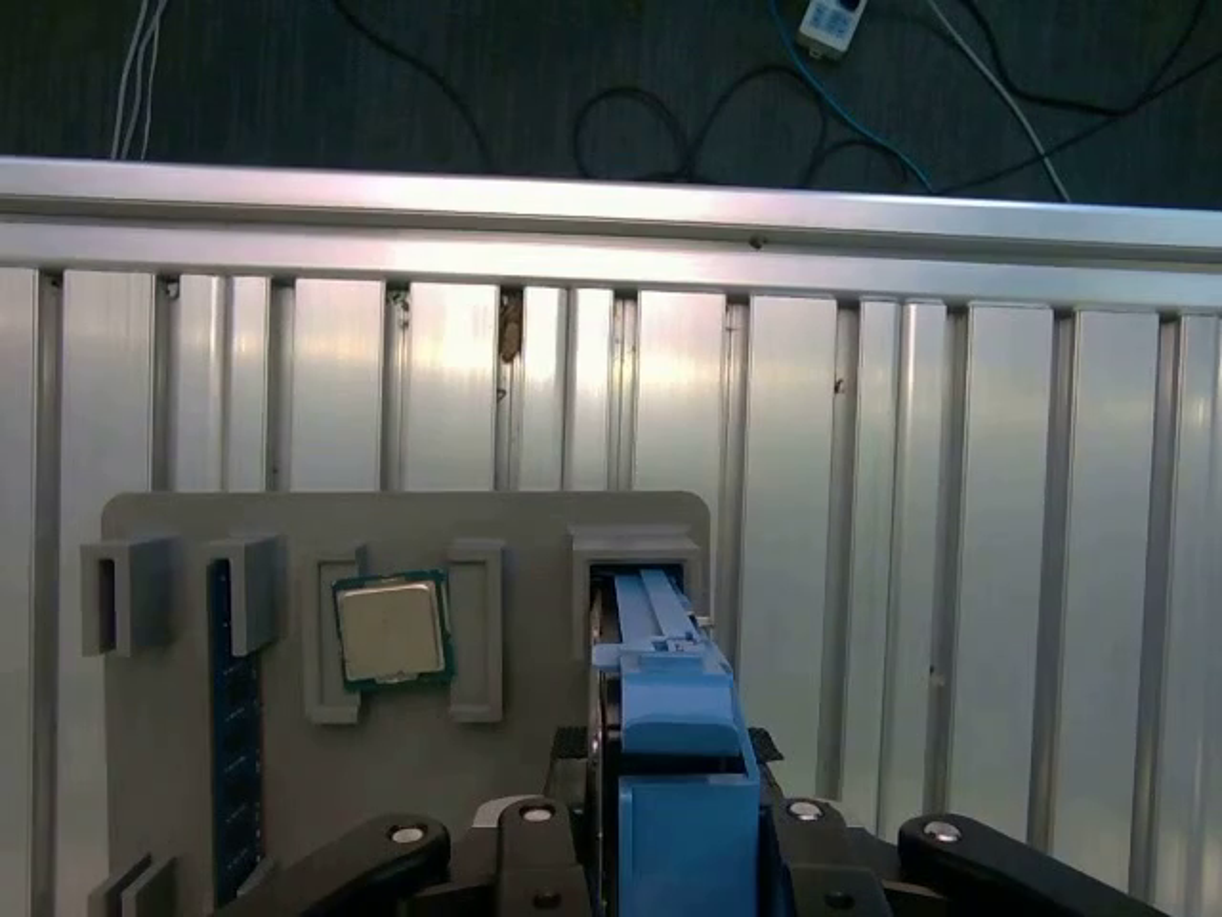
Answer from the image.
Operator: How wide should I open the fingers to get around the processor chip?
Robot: 3.4cm
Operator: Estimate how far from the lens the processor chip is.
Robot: 24.7cm
